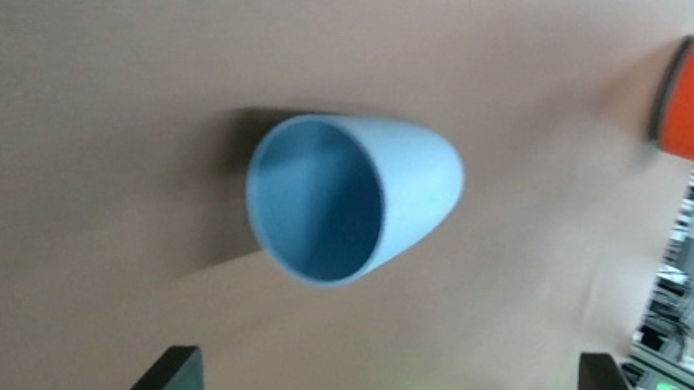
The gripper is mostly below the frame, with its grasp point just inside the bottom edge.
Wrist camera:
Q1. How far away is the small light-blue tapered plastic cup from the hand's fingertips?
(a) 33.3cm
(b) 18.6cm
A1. b

